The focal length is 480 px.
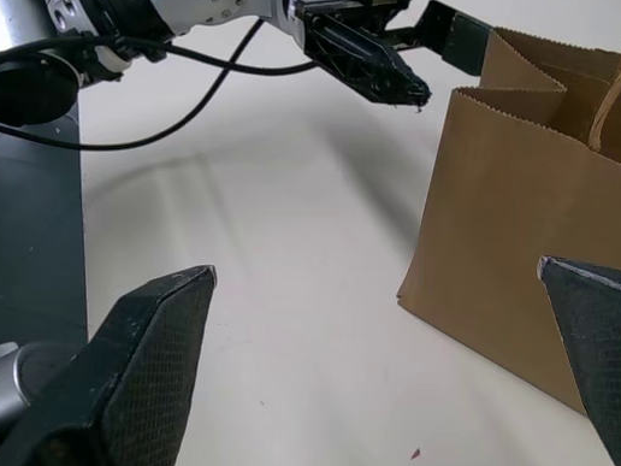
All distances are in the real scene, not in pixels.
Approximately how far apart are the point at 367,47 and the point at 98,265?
0.229 meters

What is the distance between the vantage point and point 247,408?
0.849 ft

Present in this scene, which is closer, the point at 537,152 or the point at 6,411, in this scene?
the point at 537,152

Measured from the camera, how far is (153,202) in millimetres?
359

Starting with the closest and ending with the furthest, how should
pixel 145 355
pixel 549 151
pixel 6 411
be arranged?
pixel 145 355, pixel 549 151, pixel 6 411

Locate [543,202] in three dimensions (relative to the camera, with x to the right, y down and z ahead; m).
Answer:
(0.092, -0.012, 0.184)

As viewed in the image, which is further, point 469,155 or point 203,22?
point 203,22

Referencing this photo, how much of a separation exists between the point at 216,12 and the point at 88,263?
18.7cm

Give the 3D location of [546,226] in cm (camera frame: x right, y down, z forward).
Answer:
(9.6, -0.2, 18.8)

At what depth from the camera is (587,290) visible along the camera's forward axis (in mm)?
83

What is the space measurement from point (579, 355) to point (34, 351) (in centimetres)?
37.9

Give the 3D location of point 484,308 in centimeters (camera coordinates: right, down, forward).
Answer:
(9.1, 4.0, 24.4)

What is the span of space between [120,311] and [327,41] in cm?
20.3

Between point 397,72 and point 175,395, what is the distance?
185mm

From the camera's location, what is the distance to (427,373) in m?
0.264

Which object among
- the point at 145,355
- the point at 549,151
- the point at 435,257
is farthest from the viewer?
the point at 435,257

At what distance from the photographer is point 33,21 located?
28.5 centimetres

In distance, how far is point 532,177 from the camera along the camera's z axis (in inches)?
7.10

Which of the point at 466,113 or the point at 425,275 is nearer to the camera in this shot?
the point at 466,113

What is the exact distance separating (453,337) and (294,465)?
0.113 meters

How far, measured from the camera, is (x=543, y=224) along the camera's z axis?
0.620ft

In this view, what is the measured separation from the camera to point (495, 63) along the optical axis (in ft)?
0.742

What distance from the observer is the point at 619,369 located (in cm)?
7.3
